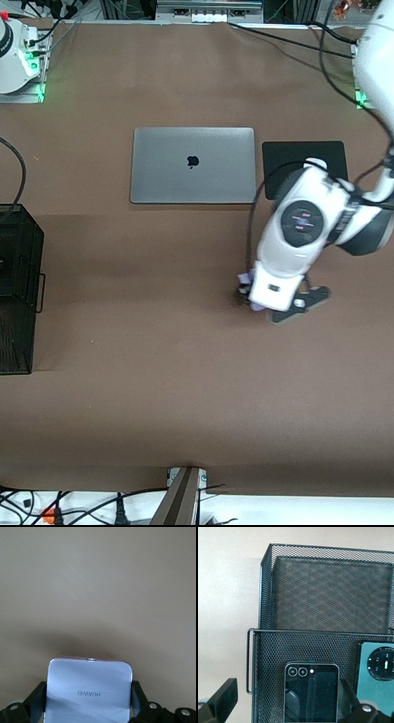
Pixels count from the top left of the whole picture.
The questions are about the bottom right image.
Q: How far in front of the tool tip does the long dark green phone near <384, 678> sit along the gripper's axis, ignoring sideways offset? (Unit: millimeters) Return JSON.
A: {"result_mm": 59}
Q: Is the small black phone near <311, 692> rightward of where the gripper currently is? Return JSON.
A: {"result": true}
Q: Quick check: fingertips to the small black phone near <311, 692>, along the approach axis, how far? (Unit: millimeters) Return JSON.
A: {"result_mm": 60}
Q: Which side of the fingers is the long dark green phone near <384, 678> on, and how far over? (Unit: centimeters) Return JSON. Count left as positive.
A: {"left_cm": -12}
